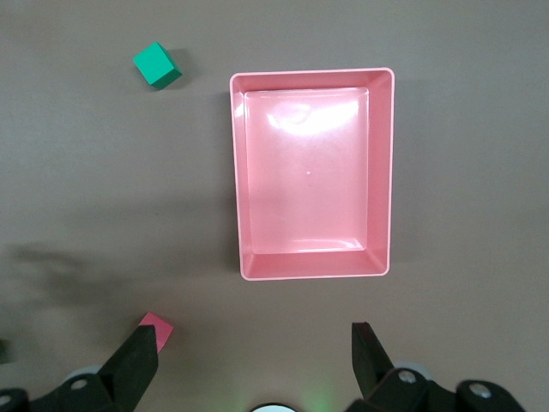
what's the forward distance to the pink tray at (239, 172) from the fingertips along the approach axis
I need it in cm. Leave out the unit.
40.0
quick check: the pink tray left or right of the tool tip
left
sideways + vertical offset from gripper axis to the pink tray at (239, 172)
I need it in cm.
left 4.7, up 7.3
